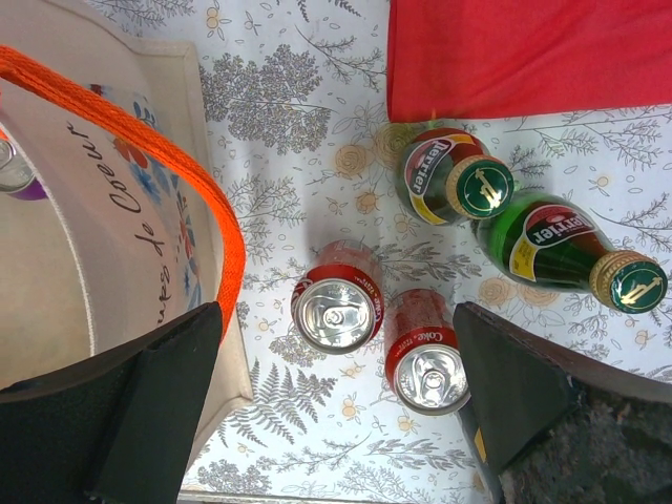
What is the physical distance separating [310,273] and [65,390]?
213mm

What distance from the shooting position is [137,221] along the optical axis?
0.214 metres

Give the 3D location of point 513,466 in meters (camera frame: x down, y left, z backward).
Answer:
(0.052, -0.043, -0.100)

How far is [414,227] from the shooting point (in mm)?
371

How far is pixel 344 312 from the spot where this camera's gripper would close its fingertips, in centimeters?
12.4

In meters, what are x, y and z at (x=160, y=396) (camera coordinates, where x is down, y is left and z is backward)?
(0.034, 0.044, -0.100)

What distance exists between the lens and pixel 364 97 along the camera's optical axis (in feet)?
1.150

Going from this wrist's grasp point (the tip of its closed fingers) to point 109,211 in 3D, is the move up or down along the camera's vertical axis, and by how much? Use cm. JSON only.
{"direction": "up", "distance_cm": 4.0}

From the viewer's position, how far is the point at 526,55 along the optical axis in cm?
31.9

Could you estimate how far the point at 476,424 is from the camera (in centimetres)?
33.1

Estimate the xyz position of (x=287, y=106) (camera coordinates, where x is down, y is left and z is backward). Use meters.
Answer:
(-0.131, 0.046, -0.358)

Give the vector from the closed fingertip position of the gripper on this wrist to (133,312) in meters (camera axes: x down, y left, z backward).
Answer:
(0.007, 0.095, -0.041)

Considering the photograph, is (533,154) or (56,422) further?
(533,154)

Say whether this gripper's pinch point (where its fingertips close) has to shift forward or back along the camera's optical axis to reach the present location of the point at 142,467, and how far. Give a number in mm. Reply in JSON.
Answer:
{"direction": "back", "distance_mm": 58}

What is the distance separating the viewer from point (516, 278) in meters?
0.281

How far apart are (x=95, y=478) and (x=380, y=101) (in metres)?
0.335

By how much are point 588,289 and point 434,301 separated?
132 millimetres

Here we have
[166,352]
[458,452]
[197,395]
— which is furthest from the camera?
[458,452]

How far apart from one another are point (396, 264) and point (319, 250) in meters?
0.072

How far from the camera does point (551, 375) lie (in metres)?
0.082

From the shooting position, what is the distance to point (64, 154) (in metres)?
0.184

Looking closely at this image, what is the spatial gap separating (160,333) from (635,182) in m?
0.392

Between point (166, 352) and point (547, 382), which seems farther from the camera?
point (166, 352)

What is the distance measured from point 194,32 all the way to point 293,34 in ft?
0.282

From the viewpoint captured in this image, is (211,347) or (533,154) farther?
(533,154)

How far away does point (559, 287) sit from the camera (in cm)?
24.2

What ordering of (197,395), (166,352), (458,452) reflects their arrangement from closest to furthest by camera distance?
(166,352)
(197,395)
(458,452)
